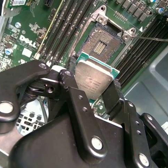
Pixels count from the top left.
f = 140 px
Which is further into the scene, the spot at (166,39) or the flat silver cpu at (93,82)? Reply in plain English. Between the spot at (166,39) and the flat silver cpu at (93,82), the object deeper in the scene is the spot at (166,39).
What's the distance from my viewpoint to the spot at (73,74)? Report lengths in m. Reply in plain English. Along the camera's viewing axis, the spot at (73,74) is 0.118 m out.
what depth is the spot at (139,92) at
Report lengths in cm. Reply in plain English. Looking through the camera, the spot at (139,92) is about 23.3 cm away.
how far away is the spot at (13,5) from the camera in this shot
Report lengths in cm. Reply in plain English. The spot at (13,5) lies at roughly 13.6 cm from the camera.
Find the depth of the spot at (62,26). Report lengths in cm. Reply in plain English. The camera is separated from the spot at (62,26) by 19.9 cm.
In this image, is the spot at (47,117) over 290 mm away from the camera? no
